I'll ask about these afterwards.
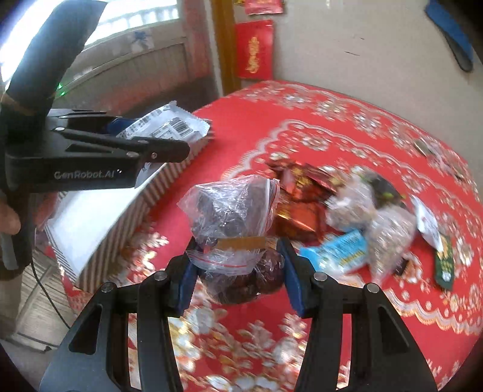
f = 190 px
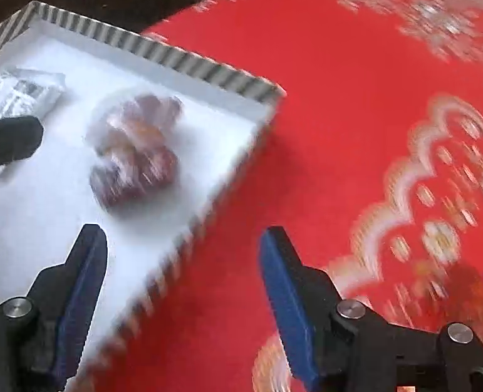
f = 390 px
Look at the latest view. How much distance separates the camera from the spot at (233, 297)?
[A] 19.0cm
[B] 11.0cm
A
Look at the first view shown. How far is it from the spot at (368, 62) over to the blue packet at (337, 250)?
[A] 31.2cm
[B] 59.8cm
B
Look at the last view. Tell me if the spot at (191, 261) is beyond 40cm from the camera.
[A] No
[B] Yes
A
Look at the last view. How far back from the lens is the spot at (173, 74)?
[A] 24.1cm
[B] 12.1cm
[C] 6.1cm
A
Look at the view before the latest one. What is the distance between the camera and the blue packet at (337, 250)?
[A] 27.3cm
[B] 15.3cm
B
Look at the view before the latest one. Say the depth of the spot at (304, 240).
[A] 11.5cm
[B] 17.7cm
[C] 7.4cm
B
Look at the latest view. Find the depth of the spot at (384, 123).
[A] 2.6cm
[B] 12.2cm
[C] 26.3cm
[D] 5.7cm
C
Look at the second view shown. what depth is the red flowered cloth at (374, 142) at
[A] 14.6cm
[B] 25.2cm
B
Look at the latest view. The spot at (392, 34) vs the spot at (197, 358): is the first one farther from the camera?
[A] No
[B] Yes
B
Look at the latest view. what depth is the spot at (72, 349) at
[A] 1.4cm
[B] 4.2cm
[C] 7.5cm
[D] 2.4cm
C
